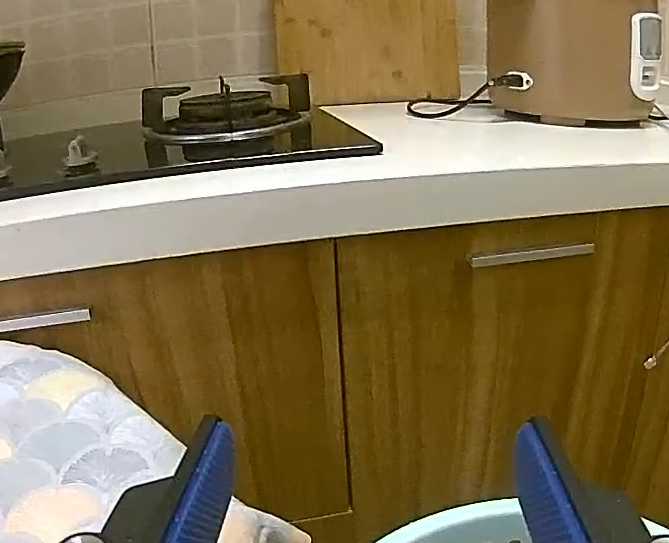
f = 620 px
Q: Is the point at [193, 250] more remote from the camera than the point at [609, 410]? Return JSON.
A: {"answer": false}
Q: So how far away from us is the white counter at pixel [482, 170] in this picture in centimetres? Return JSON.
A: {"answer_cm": 54.2}
